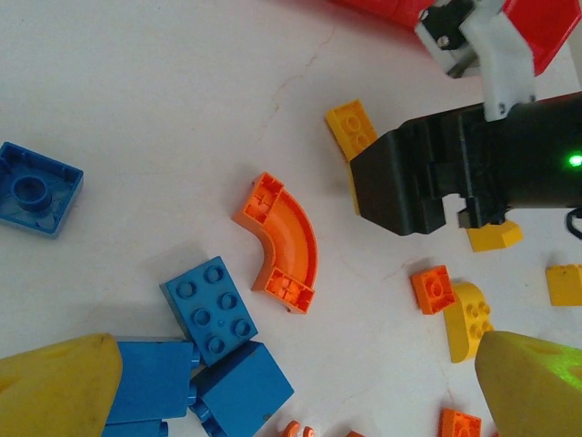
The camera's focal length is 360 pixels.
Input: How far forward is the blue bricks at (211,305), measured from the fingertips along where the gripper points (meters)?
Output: 0.078 m.
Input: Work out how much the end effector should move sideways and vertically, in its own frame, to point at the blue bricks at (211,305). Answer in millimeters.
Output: Left by 44 mm, down by 49 mm.
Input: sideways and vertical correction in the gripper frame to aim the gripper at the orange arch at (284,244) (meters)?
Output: Left by 0.007 m, down by 0.040 m.
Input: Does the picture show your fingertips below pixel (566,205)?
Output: Yes.
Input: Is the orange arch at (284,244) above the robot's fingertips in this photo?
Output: Yes.
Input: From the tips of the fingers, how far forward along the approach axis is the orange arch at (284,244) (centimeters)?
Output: 12.6 cm.
